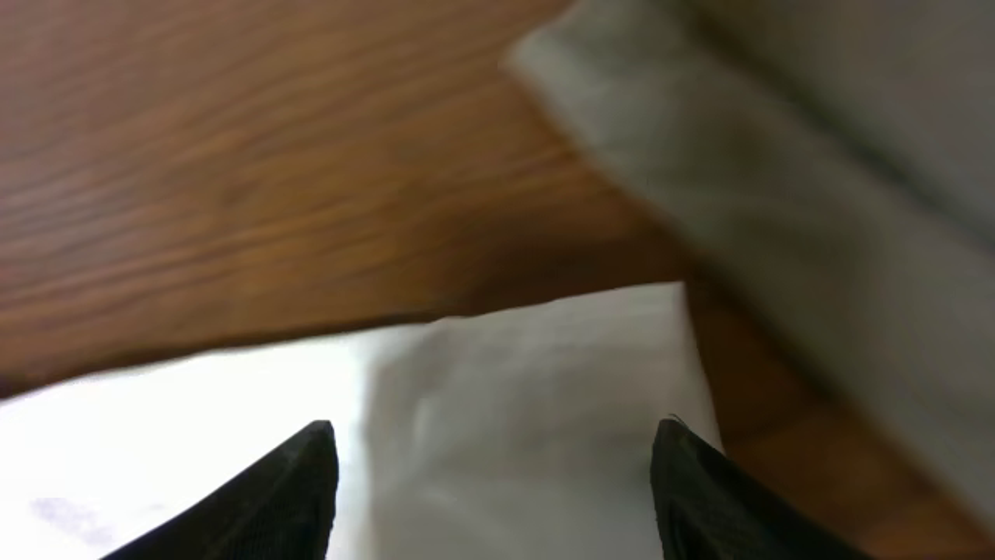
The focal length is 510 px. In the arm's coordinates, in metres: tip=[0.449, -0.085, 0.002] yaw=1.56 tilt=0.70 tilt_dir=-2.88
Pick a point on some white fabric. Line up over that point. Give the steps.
White fabric: pixel (495, 409)
Where the gripper would land: (504, 456)
Gap right in the picture ≈ -0.002 m
Gap up in the picture ≈ 0.009 m
Picture right, in the arm's axes = (cos(yaw), sin(yaw)) = (cos(1.56), sin(1.56)) = (0.011, 1.000)
Picture up, in the arm's axes = (-sin(yaw), cos(yaw)) = (-1.000, 0.011)
Move = gap right × picture right + gap up × picture up = -0.002 × (0.011, 1.000) + 0.009 × (-1.000, 0.011) = (-0.009, -0.002) m
Target = tip + move = (0.449, -0.085) + (-0.009, -0.002) = (0.440, -0.087) m
Length of the move = √((-0.009)² + (-0.002)²) = 0.009 m
Lined up to begin with (within 0.02 m)? 0.009 < 0.02, so yes
